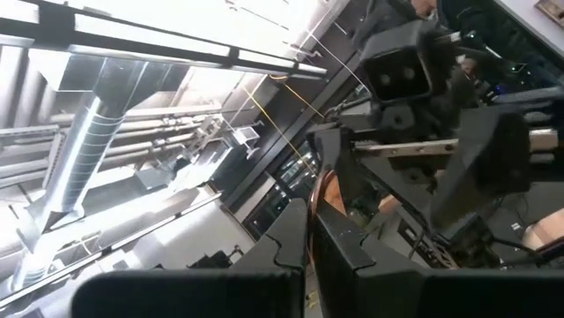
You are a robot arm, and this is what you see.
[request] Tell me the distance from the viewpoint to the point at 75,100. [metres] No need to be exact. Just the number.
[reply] 2.3
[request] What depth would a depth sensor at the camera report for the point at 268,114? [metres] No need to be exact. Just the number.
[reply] 4.9
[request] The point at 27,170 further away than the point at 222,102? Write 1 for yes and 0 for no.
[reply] 0
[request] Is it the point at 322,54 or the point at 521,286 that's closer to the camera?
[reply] point at 521,286
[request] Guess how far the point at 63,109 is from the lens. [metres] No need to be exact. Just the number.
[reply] 2.2
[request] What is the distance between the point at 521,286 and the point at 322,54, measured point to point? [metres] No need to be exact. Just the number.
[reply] 4.9
